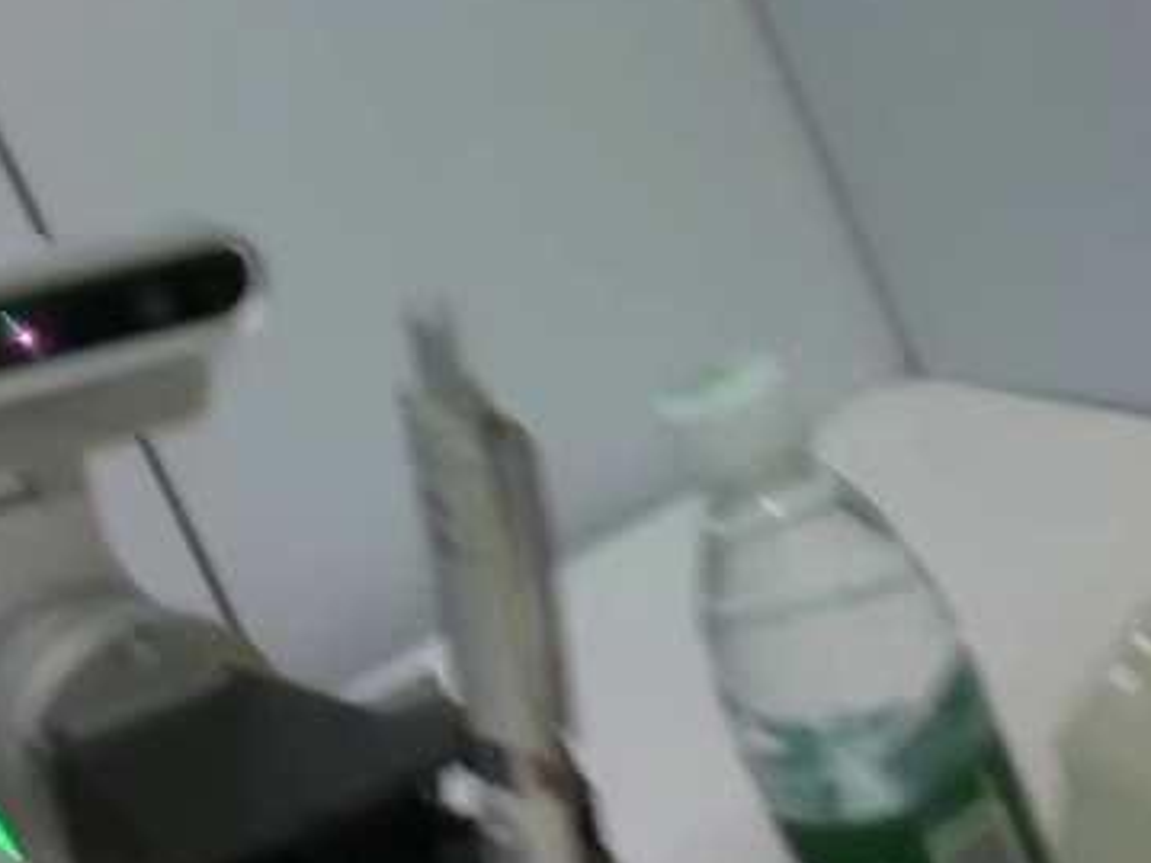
the bottle cap width across: 29 millimeters
the bottle cap depth from viewpoint: 436 millimeters
